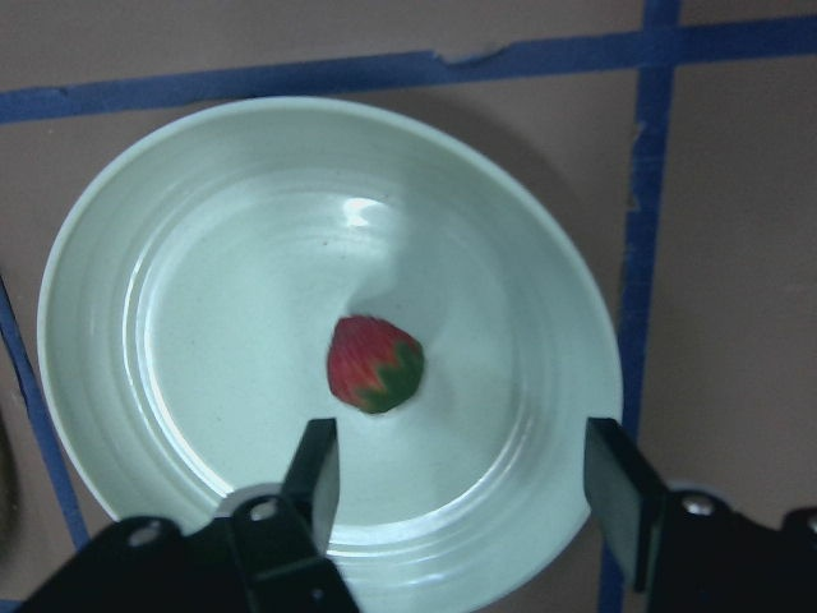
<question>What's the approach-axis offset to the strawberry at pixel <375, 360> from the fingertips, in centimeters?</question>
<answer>About 3.9 centimeters, forward only.</answer>
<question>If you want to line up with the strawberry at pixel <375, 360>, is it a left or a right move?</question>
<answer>Confirmed: left.</answer>
